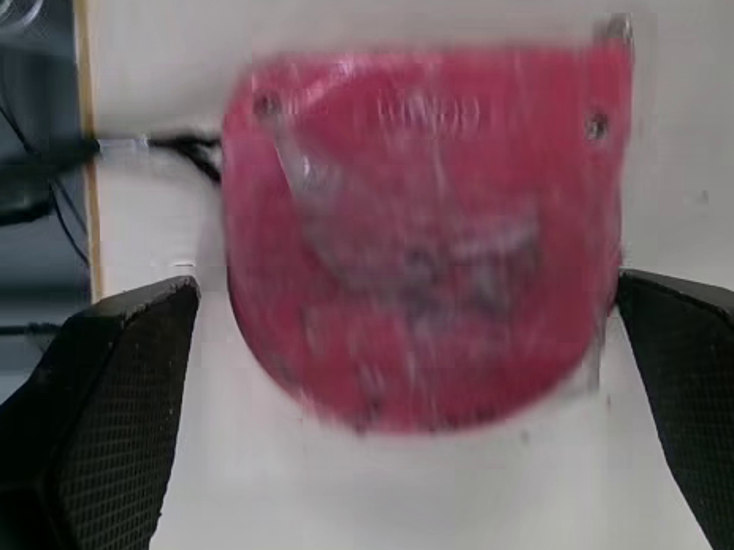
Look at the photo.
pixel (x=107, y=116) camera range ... 4 in
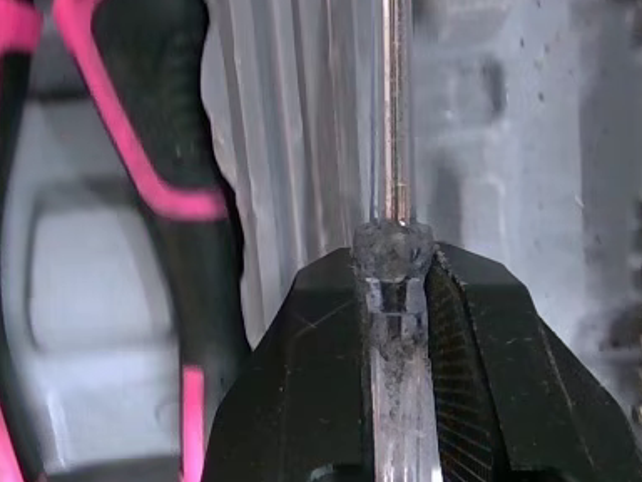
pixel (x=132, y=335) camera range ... 5 in
